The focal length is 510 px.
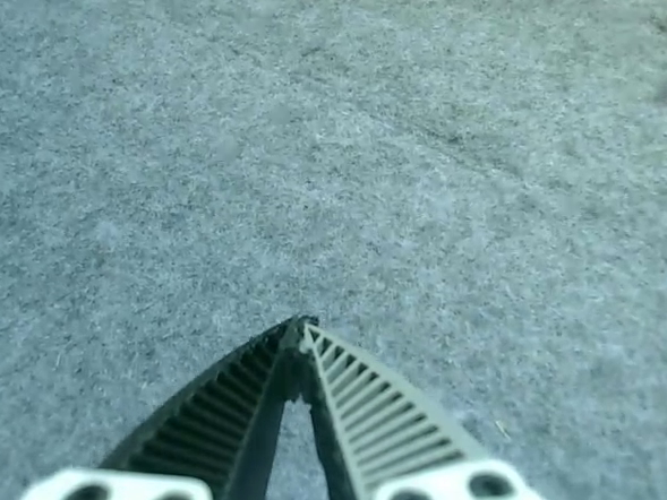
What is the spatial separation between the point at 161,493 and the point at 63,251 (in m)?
0.172

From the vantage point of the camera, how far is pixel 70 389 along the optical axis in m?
0.185

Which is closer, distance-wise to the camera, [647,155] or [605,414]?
[605,414]

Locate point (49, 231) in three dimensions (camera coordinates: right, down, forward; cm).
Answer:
(-12.3, -0.8, 22.1)

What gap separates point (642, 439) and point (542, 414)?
30 millimetres

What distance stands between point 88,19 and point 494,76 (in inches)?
8.90

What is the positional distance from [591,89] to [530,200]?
0.220 ft

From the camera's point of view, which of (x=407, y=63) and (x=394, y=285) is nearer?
(x=394, y=285)

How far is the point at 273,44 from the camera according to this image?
0.265m

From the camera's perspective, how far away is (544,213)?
0.201 meters

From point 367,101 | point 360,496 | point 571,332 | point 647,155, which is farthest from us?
point 367,101

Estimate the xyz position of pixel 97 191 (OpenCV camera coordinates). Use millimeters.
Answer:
(-106, -26, 229)

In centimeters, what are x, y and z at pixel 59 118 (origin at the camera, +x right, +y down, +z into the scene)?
(-13.7, -6.6, 25.4)

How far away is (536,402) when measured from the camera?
168 mm

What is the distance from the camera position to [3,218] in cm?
22.7

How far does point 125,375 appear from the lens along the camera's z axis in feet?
0.611

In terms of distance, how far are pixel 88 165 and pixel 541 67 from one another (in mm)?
215

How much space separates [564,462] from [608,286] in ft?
0.211

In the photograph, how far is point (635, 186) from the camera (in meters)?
0.203

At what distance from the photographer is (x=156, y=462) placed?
8.2cm

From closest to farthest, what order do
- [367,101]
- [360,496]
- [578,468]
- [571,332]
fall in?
[360,496] < [578,468] < [571,332] < [367,101]

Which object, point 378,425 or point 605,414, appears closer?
point 378,425

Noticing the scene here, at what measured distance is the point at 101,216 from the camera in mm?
223
